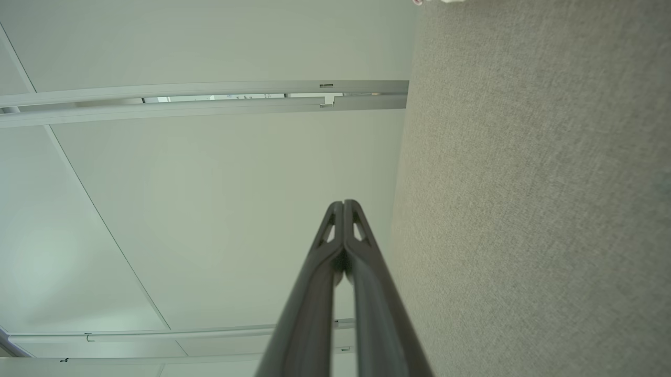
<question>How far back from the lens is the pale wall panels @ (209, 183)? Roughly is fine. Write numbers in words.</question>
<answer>Five hundred ninety-two millimetres</answer>
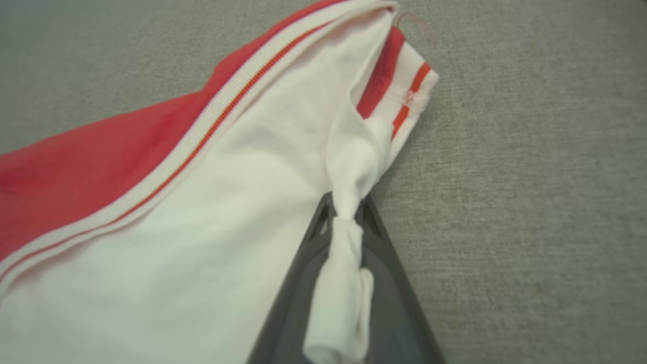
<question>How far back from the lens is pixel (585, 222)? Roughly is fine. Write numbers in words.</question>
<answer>Seventy-nine millimetres</answer>
